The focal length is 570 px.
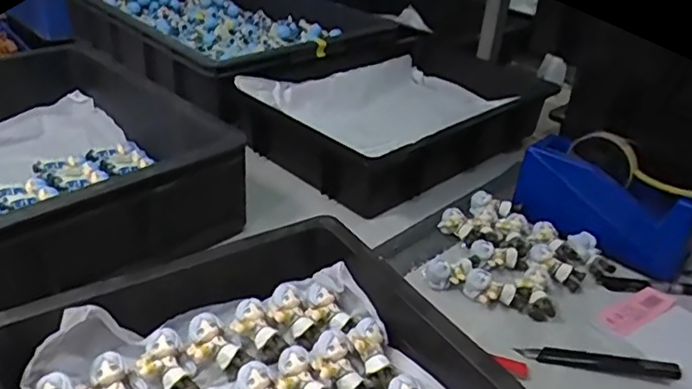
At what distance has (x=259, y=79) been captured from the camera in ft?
2.771

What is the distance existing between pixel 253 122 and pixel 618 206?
0.474 metres

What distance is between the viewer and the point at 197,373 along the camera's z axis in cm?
46.3

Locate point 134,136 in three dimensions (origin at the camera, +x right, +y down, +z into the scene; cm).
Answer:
(-29.4, -8.1, 79.1)

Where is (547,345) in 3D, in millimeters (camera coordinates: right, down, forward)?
(186, 139, 526)

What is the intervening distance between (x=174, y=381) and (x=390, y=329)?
7.00 inches

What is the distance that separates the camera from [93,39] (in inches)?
41.99

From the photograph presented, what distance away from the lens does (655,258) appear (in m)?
0.619

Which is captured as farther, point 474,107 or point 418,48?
point 418,48

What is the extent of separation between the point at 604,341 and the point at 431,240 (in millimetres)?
216

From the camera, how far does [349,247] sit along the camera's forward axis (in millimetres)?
519

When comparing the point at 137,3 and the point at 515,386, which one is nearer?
the point at 515,386

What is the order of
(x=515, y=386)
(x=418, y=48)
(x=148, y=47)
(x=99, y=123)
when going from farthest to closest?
1. (x=418, y=48)
2. (x=148, y=47)
3. (x=99, y=123)
4. (x=515, y=386)

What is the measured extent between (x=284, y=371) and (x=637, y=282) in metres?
0.367

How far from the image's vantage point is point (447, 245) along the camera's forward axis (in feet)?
2.130

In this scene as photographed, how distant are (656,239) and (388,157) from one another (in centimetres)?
29.6

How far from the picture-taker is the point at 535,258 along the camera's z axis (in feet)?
1.977

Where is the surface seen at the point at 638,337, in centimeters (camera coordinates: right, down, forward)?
(26.1, 12.8, 50.9)

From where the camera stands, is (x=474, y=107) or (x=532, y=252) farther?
(x=474, y=107)

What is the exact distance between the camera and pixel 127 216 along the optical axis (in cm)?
54.9

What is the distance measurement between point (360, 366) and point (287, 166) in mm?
378

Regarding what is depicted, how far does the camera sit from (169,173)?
56.1cm

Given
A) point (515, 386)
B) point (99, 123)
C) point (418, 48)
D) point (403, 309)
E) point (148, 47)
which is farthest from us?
point (418, 48)
